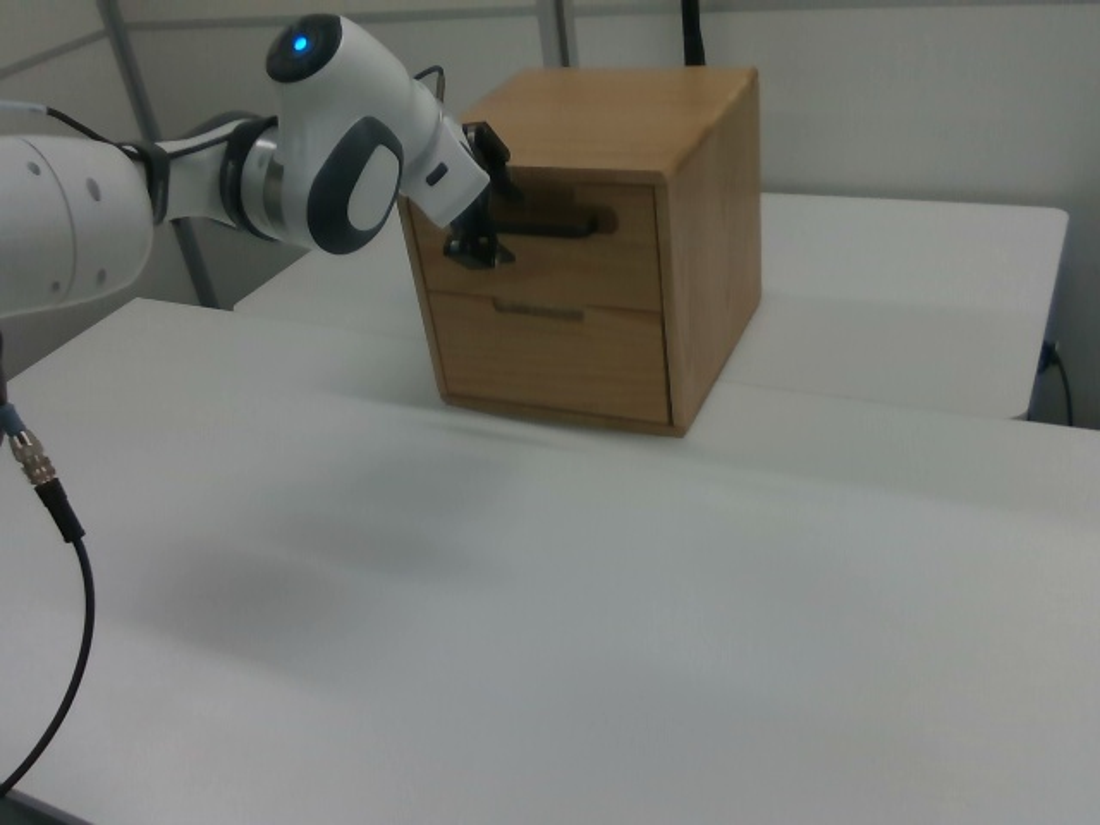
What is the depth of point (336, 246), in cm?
85.5
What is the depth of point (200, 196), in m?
0.86
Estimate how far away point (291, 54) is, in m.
0.81
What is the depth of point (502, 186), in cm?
110.5
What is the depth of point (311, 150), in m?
0.82
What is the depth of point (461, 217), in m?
1.01
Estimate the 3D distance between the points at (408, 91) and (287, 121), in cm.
10.7
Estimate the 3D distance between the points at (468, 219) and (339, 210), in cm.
21.3
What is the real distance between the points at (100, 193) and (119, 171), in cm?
2.6
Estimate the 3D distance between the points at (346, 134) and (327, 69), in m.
0.05
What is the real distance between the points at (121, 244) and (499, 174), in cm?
47.5
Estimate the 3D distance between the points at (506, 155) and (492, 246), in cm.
10.1
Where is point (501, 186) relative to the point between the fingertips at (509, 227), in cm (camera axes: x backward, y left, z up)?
1.4, 0.9, 4.1
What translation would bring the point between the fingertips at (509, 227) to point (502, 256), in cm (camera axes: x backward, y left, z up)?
2.7, 0.6, -3.5
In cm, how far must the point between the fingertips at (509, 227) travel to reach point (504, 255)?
4.6
